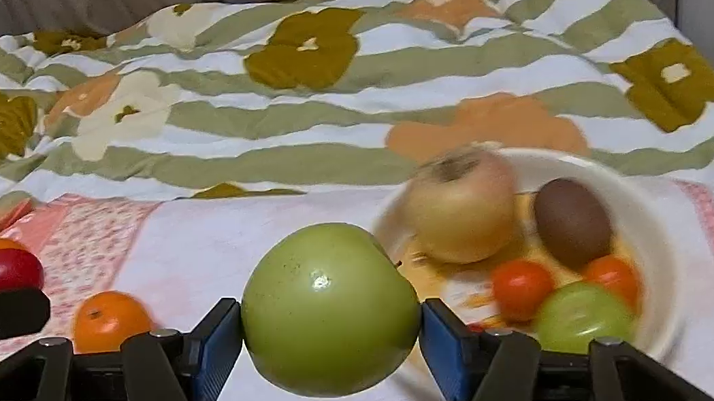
Seen from the camera, the white bowl at [660, 240] lies at a depth of 26.3cm.
In reality, the yellowish apple at [459, 206] is 6.7cm wide.
In terms of distance to the camera, between the brown kiwi at [573, 223] and the green apple at [330, 309] the larger belongs to the brown kiwi.
A straight line from the brown kiwi at [573, 223] to the yellowish apple at [459, 206] would be 7.5cm long.
